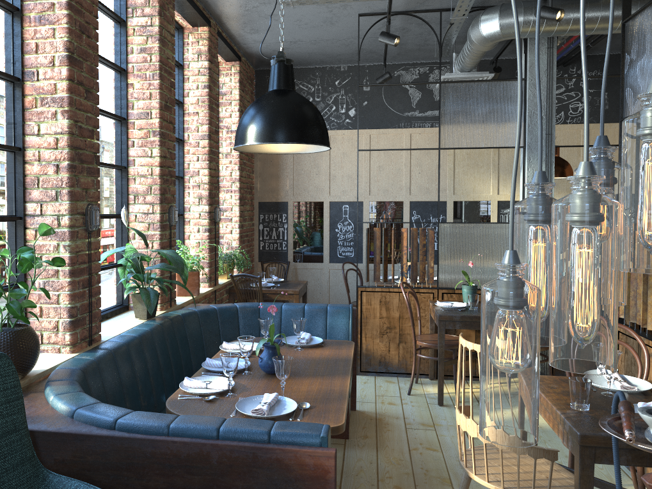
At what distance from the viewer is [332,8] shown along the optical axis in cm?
497

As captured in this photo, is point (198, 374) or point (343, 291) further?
point (343, 291)

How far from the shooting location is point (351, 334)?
13.7 ft

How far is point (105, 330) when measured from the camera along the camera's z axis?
3.27m

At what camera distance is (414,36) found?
584 centimetres

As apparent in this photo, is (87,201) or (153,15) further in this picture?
(153,15)

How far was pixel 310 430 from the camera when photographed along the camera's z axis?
1836 millimetres

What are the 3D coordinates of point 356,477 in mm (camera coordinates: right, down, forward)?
(175, 1336, 3304)

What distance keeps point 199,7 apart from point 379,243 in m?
2.62

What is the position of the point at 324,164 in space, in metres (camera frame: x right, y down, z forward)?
(-0.03, -0.99, 6.99)

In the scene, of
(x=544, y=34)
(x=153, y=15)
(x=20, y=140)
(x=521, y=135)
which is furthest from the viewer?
(x=521, y=135)

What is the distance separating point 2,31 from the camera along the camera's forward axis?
2.54 meters

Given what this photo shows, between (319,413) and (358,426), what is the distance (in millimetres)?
1740

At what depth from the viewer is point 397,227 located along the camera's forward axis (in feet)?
22.9

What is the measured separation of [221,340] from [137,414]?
2.15m

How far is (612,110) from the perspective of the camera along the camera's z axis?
6724mm

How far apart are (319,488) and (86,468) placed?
2.56ft

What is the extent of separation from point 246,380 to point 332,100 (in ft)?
15.7

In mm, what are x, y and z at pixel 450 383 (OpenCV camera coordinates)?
(1093, 1228, 5158)

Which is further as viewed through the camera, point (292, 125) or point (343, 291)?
point (343, 291)

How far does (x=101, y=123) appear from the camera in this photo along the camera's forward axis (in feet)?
11.7

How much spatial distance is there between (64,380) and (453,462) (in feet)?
7.79

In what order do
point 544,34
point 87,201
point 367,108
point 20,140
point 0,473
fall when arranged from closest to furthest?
point 0,473, point 20,140, point 87,201, point 544,34, point 367,108
